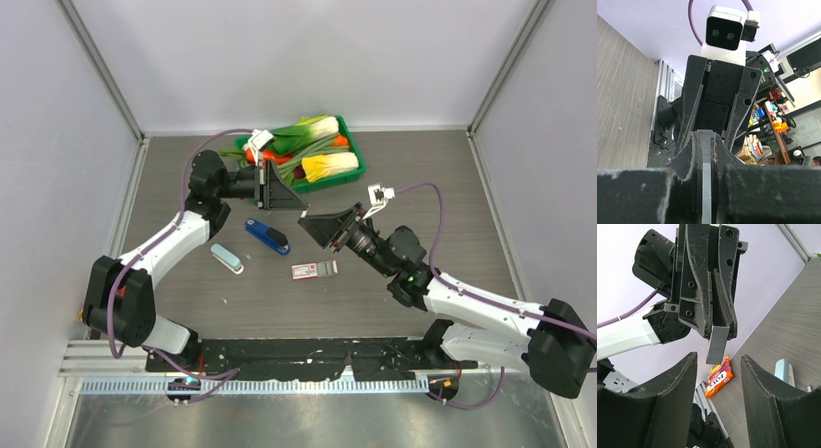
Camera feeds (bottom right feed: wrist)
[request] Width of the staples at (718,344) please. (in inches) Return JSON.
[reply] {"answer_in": 0.5}
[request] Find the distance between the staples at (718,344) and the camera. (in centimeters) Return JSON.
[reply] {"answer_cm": 13.8}
